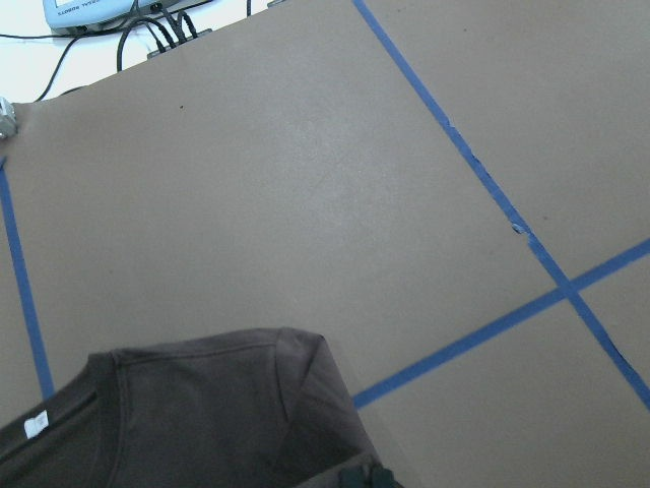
(1) I'd like the distance from the camera to pixel (x=582, y=342). In centimetres, please. Return JSON.
Solution: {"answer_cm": 33.7}
(2) How much is the distance from pixel (x=393, y=395) to pixel (x=161, y=278)? In centimetres, please. Return JSON.
Solution: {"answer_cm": 20.7}
(3) Tell which is farther away: pixel (x=393, y=395) or pixel (x=490, y=66). Return JSON.
Solution: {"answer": "pixel (x=490, y=66)"}
